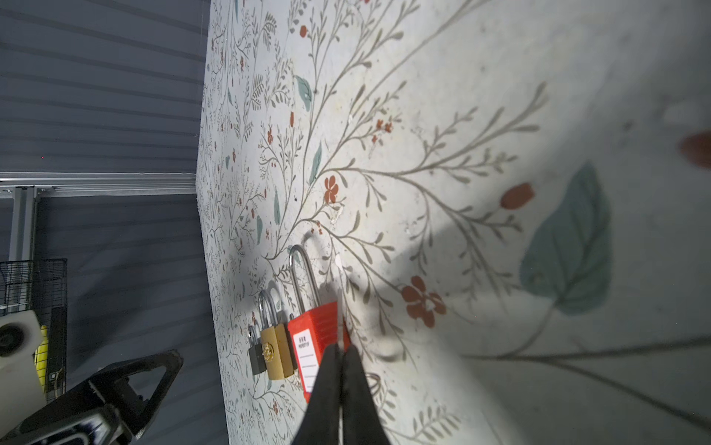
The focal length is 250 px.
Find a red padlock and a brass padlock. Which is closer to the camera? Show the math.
Red padlock: at (314, 326), depth ≈ 13.4 cm
Brass padlock: at (275, 343), depth ≈ 21.0 cm
Compare the depths: 13.4 < 21.0
Closer to the camera: red padlock
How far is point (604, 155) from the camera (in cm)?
5.3
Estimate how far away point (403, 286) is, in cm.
10.4
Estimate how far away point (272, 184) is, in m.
0.223
